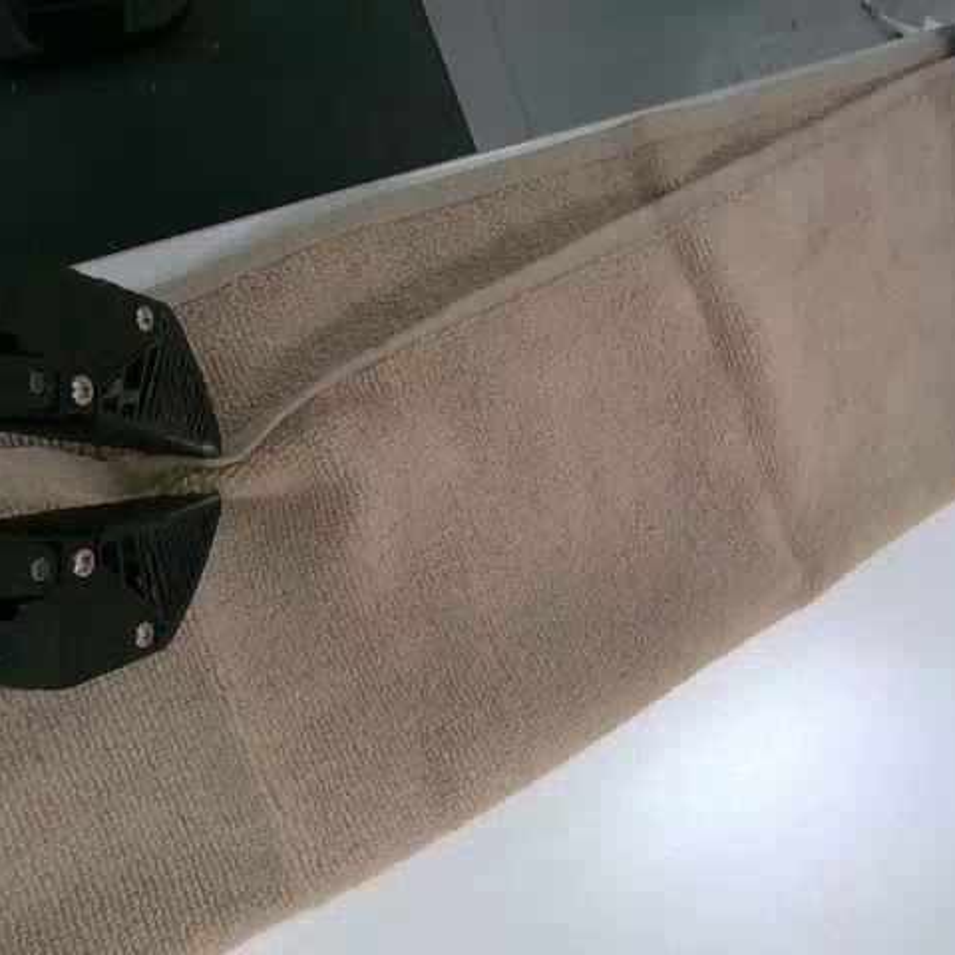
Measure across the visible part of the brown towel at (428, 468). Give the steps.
Actual size ≈ 17.7 cm
Edge pixels: (319, 223), (558, 761)
Size in pixels = √((558 − 319)² + (761 − 223)²) = 589 px
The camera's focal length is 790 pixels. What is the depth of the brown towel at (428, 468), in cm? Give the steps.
Distance = focal length × actual size ÷ size in pixels = 790 × 17.7 ÷ 589 = 23.7 cm
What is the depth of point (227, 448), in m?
0.206
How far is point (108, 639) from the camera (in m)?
0.145
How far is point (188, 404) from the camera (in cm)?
16.6
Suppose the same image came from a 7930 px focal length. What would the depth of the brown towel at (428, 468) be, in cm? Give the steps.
Distance = focal length × actual size ÷ size in pixels = 7930 × 17.7 ÷ 589 = 238.3 cm
